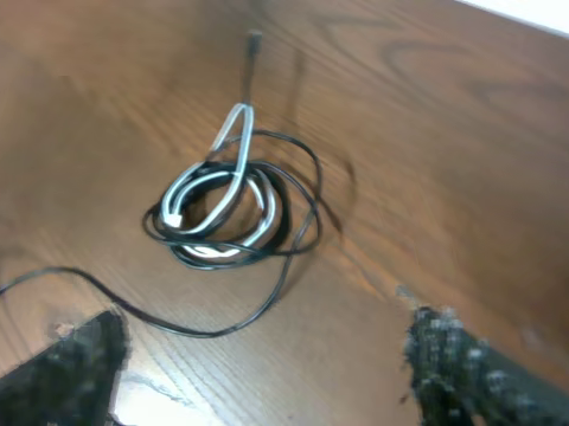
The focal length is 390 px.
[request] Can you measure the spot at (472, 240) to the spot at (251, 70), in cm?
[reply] Roughly 31.3 cm.
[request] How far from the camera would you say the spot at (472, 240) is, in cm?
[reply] Roughly 36.4 cm.
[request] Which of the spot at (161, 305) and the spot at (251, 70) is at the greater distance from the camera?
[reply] The spot at (251, 70).
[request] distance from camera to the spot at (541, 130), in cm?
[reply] Roughly 39.3 cm.
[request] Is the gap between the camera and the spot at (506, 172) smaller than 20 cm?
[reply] No.
